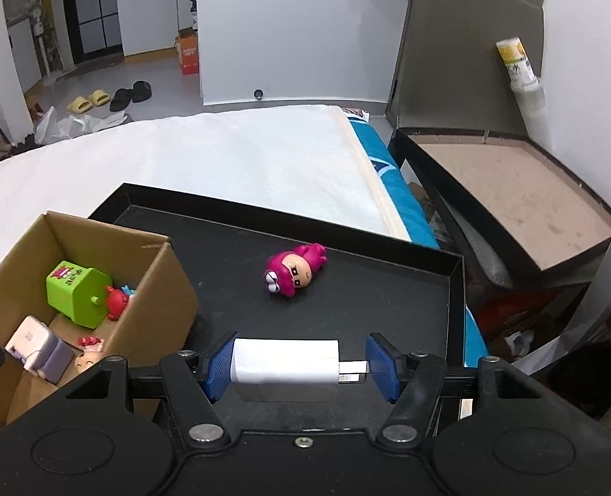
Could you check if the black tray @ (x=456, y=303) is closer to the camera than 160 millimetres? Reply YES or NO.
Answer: NO
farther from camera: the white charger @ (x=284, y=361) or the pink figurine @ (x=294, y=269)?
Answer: It's the pink figurine.
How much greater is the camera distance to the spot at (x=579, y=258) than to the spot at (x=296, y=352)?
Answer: Roughly 223 millimetres farther from the camera.
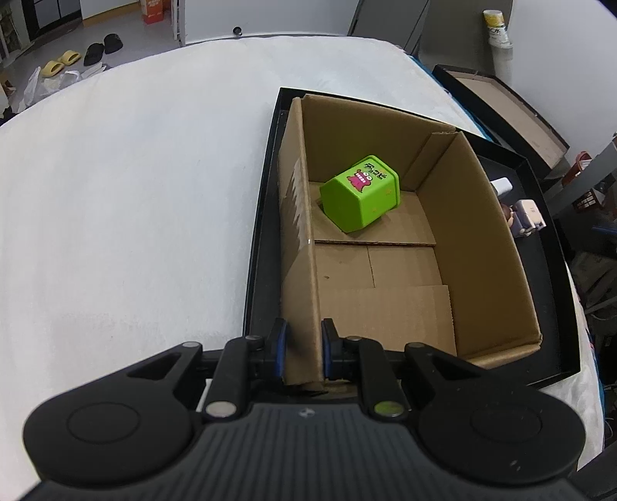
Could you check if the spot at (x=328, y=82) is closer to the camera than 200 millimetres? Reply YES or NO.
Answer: NO
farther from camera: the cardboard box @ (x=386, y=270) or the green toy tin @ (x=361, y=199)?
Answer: It's the cardboard box.
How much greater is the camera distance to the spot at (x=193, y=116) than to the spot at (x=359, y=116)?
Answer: Roughly 97 millimetres farther from the camera.
